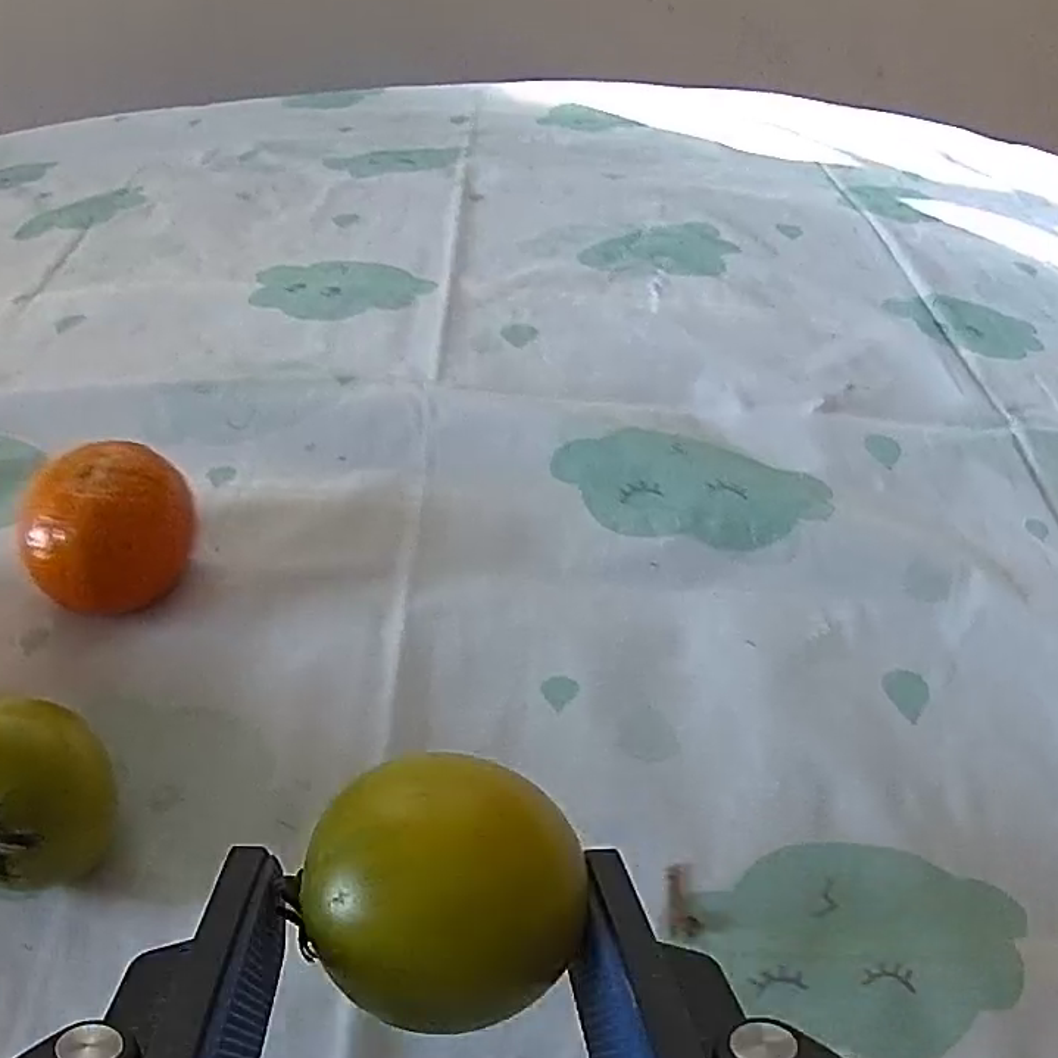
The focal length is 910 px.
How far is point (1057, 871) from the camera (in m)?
0.143
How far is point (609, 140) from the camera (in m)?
0.388
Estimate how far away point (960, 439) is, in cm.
22.8
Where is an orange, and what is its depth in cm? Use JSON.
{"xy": [103, 515], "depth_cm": 18.5}
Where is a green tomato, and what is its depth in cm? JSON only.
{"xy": [446, 888], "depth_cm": 9.7}
